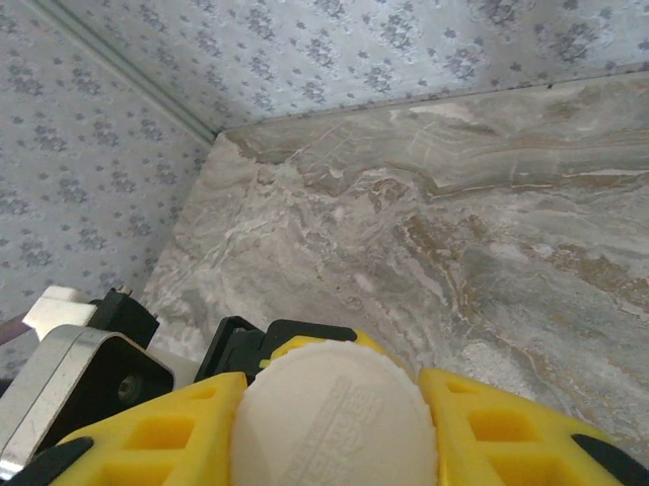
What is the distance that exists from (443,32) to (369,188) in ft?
0.647

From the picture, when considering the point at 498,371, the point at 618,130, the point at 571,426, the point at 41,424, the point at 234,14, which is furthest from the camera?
the point at 234,14

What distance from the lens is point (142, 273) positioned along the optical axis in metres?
0.764

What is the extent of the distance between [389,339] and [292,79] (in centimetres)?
41.9

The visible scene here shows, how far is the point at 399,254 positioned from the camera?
450mm

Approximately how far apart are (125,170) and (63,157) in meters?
0.101

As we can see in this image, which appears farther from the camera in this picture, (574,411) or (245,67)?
(245,67)

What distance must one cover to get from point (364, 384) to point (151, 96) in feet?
2.646

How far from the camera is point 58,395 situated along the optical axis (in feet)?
0.340

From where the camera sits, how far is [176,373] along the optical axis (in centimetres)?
16.4

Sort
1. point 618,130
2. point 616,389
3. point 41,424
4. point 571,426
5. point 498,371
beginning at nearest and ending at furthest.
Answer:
point 571,426, point 41,424, point 616,389, point 498,371, point 618,130

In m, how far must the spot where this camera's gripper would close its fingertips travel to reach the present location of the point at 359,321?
0.353

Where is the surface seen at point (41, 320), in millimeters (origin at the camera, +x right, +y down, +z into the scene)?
(-101, 27, 139)

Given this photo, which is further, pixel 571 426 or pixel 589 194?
pixel 589 194

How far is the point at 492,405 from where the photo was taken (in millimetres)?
72

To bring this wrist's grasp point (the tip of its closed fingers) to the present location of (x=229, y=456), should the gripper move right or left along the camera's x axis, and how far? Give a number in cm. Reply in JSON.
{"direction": "left", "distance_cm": 1.9}

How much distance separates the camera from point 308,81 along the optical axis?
23.56 inches

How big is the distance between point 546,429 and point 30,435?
116 mm

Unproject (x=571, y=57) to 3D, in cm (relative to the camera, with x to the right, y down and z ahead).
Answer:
(26.2, -19.9, 41.7)

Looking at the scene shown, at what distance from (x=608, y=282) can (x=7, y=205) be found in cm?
76.9

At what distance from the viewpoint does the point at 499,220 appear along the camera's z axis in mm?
402

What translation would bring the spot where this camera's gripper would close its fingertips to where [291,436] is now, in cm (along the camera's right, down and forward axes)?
(-0.7, 0.1, -2.0)

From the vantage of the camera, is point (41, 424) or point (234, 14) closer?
point (41, 424)

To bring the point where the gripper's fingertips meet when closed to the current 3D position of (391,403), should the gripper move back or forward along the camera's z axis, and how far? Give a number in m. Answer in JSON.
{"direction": "back", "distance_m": 0.017}

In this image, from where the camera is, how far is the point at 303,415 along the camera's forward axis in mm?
76

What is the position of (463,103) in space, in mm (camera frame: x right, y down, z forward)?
(172, -174, 490)

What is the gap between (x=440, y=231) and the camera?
43.4 centimetres
